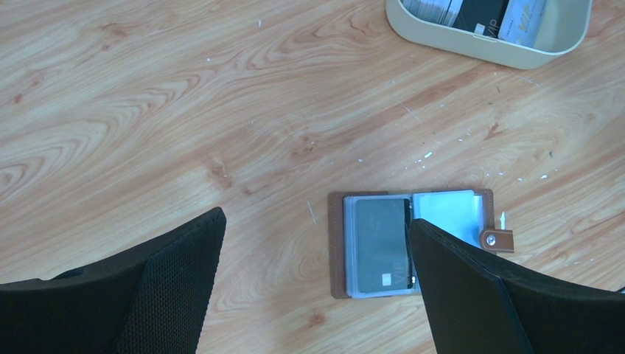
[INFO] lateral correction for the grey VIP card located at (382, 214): right
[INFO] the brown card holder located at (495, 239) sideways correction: right: 16 centimeters
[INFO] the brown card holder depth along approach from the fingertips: 7 centimeters
